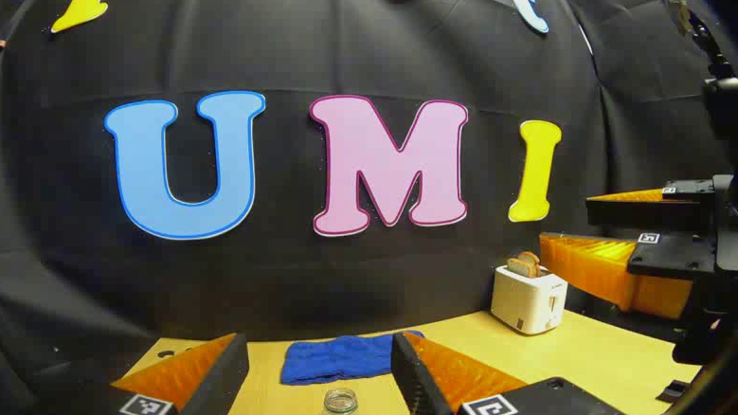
**Distance of the white toaster at 527,297 from the lens? (in cm)**
62.1

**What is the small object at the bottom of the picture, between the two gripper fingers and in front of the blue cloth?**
It is a small clear glass jar.

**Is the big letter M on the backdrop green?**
No, it's pink.

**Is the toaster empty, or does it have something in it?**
It has bread in it.

**Report the point-to-point distance between the white toaster at 527,297 and the folded blue towel at 333,358. (in cm)**
46.3

